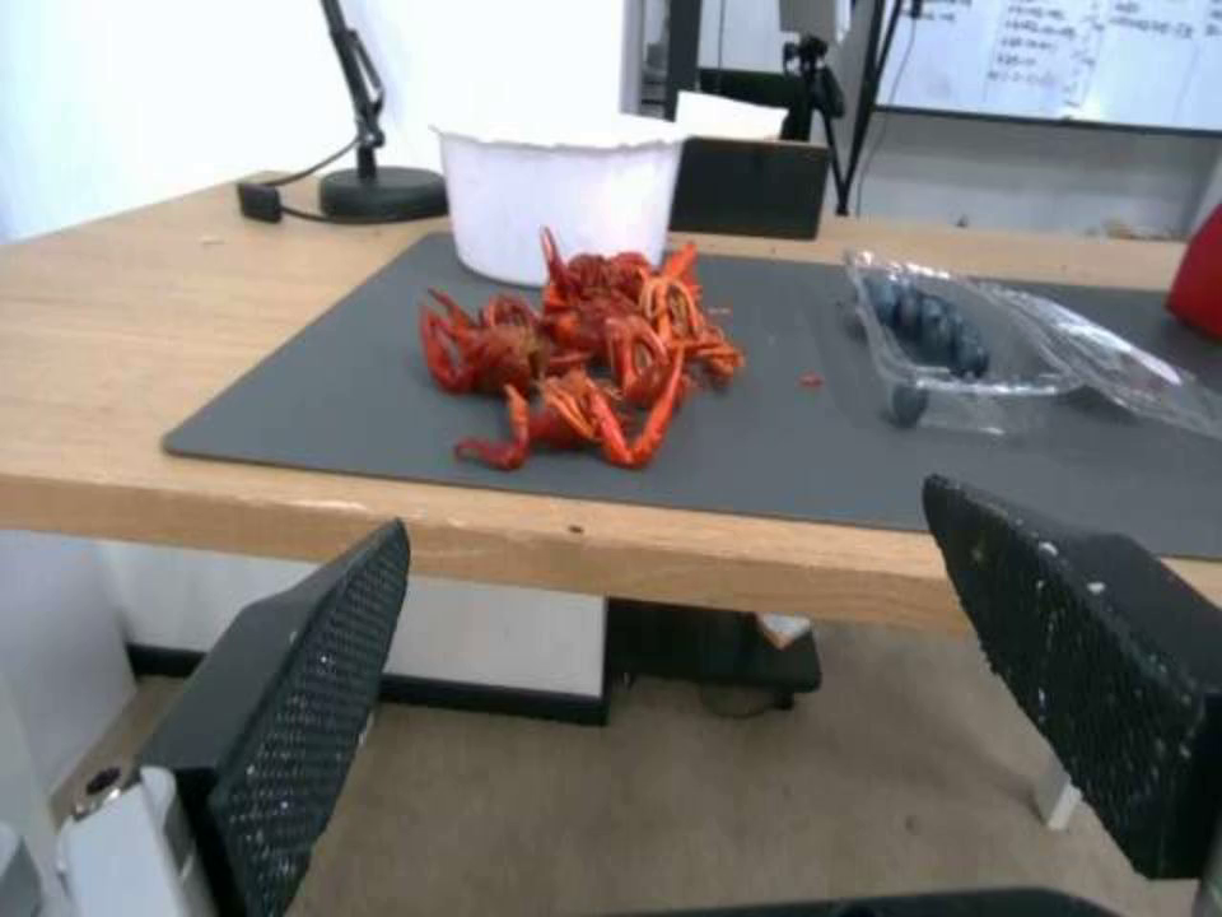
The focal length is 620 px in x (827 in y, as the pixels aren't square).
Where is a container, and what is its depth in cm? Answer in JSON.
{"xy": [592, 180], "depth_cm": 46.9}
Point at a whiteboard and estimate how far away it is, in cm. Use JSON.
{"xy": [1101, 61], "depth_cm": 219.8}
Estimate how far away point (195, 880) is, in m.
0.066
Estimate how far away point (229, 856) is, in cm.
6.7
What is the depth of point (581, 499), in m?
0.279
